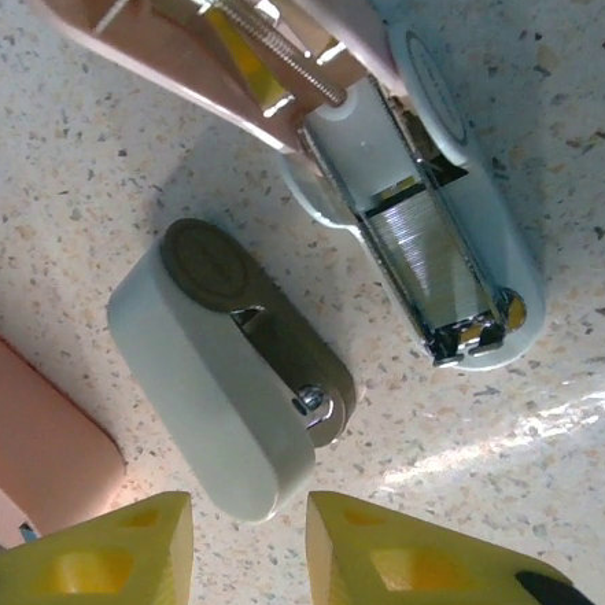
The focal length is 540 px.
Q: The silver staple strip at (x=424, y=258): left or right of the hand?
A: Right
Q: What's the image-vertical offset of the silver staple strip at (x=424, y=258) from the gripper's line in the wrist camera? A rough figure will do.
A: 0.04 m up
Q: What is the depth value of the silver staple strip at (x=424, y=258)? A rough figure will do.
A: 0.10 m
